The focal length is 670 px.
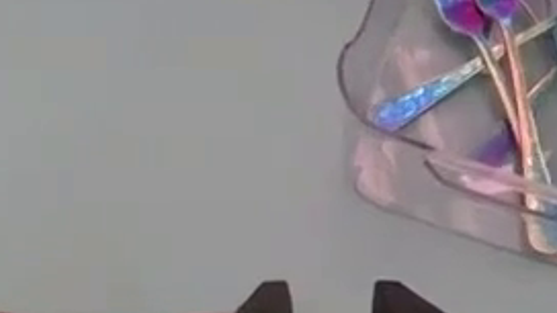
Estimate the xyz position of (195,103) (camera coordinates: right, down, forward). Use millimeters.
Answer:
(-50, -31, 401)

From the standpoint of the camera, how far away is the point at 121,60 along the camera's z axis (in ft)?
1.368

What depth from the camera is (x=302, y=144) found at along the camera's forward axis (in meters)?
0.387

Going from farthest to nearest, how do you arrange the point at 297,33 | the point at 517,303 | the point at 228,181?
the point at 297,33 → the point at 228,181 → the point at 517,303

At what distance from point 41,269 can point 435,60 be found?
259 mm

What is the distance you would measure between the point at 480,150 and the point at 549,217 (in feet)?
0.175

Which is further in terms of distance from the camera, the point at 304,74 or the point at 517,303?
the point at 304,74

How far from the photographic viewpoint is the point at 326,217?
1.205 ft

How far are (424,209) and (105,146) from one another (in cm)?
18.8

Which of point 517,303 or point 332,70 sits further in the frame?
point 332,70

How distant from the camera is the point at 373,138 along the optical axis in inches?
15.24

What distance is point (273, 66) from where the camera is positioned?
411mm

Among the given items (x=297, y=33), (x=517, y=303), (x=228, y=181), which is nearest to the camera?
(x=517, y=303)

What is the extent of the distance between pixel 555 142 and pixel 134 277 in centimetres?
24.7

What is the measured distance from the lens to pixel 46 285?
355 millimetres

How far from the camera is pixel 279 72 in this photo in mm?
409

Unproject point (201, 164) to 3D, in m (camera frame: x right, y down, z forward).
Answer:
(-0.044, 0.005, 0.384)

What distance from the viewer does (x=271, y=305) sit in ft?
0.305

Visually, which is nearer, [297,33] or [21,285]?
[21,285]

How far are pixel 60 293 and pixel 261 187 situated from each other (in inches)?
4.91

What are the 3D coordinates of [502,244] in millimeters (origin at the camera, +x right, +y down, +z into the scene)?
(121, 48, 356)

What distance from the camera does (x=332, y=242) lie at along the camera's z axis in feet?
1.184

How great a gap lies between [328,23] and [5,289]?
24.8 centimetres
